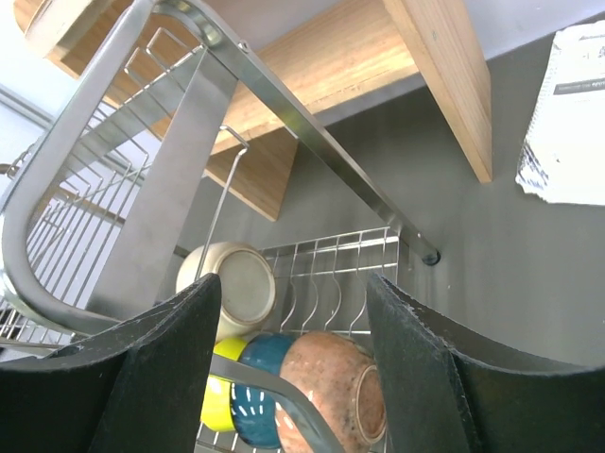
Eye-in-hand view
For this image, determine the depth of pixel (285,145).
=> 76.3 cm
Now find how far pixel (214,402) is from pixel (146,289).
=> 29.1 cm
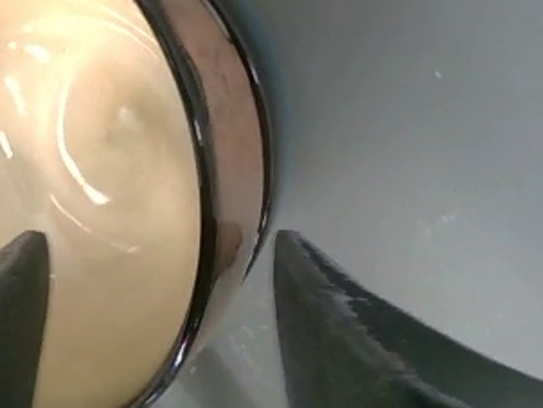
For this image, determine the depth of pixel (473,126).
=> 21.4 cm
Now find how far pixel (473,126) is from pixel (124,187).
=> 10.4 cm
